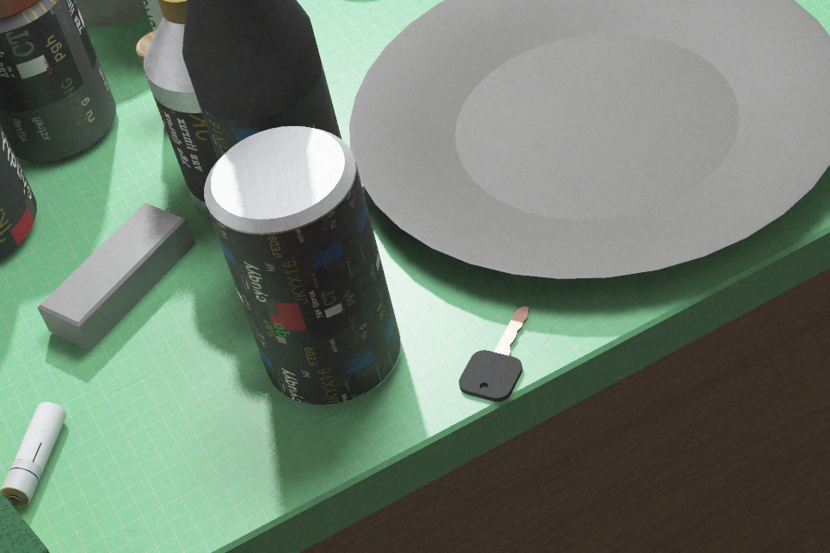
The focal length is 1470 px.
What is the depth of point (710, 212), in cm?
71.9
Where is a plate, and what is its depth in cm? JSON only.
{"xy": [594, 129], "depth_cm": 78.6}
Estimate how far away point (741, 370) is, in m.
1.857
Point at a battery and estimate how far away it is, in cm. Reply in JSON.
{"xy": [33, 454], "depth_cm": 67.9}
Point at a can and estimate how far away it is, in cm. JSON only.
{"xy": [305, 263], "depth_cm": 61.6}
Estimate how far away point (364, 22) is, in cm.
89.2
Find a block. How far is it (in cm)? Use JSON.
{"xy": [117, 276], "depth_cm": 74.1}
